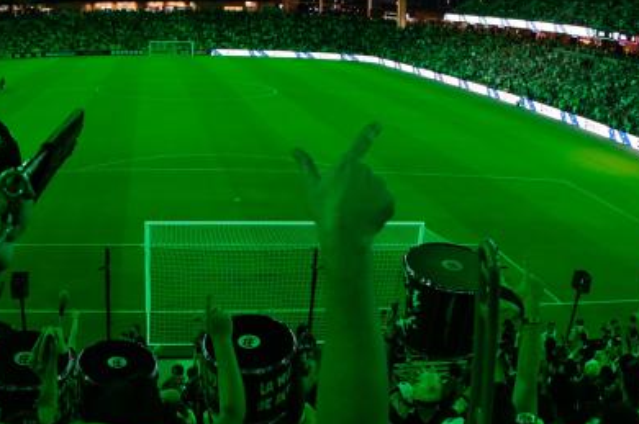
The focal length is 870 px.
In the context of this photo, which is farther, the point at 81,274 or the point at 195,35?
the point at 195,35

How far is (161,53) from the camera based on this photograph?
72561mm

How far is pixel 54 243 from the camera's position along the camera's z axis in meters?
21.7

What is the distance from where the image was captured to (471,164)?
3322 centimetres

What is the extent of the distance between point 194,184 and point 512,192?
10065mm

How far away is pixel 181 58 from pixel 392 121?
3021cm

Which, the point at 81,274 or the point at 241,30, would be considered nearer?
the point at 81,274

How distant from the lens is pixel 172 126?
122ft

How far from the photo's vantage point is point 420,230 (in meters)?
20.6

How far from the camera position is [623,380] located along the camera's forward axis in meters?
8.54

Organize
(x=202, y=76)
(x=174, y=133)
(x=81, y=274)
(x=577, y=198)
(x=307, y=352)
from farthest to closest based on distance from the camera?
(x=202, y=76) → (x=174, y=133) → (x=577, y=198) → (x=81, y=274) → (x=307, y=352)

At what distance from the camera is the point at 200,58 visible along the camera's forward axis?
66.6 m

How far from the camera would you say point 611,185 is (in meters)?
31.4

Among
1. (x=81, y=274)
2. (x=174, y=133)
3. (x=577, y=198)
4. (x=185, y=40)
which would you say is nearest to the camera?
(x=81, y=274)

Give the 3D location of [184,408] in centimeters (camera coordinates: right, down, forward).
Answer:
(-128, 187, 816)

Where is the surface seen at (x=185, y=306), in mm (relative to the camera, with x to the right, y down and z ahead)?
(-2798, 1995, 18129)

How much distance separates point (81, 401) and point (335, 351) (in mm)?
5843

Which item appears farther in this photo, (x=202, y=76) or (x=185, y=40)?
(x=185, y=40)

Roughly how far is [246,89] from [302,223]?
29.5 metres

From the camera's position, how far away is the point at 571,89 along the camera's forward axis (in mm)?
47485

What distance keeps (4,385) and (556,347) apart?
8527 mm

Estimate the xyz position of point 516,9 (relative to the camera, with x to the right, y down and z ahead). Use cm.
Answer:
(1298, -1379, 6435)

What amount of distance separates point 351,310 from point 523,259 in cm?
2135
